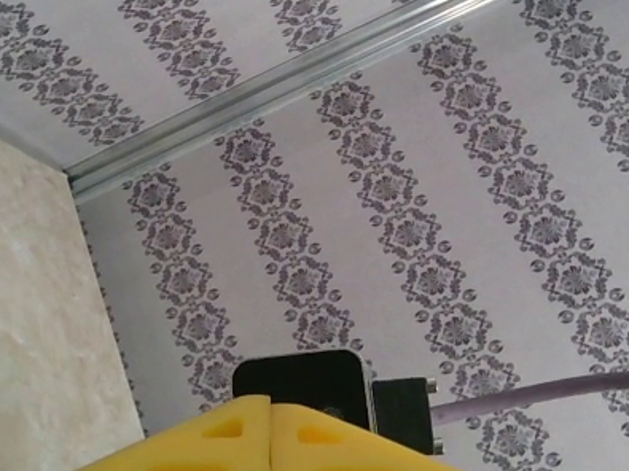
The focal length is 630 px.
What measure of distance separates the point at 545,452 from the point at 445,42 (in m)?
0.472

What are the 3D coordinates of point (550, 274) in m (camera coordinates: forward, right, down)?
(0.689, 0.250, 0.041)

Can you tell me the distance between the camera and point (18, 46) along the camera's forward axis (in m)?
0.555

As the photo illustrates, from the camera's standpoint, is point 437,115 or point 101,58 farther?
point 437,115

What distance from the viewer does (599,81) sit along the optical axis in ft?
2.377

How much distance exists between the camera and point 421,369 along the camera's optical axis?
0.690m

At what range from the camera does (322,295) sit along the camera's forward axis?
72.6cm

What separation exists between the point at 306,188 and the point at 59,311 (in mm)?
321

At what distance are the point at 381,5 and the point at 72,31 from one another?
36.3 cm

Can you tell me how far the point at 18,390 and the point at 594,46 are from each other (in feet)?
2.285

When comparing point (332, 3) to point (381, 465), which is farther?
point (332, 3)

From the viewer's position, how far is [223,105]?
77.7 cm

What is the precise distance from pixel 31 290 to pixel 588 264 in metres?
0.558

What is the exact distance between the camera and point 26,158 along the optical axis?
636mm

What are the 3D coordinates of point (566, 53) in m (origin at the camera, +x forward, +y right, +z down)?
(0.739, 0.292, -0.212)

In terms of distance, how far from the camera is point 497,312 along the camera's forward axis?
27.15 inches

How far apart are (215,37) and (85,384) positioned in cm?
38.3

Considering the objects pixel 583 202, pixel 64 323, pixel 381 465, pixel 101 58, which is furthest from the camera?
pixel 583 202

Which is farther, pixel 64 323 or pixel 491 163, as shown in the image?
pixel 491 163

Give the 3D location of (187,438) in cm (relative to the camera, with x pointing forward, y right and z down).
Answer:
(7.8, -1.6, 2.5)

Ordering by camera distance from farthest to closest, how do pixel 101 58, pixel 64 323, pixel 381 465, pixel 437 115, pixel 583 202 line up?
1. pixel 437 115
2. pixel 583 202
3. pixel 101 58
4. pixel 64 323
5. pixel 381 465

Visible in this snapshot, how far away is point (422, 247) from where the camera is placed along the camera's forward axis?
28.28 inches

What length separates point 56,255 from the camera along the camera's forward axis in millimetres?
615
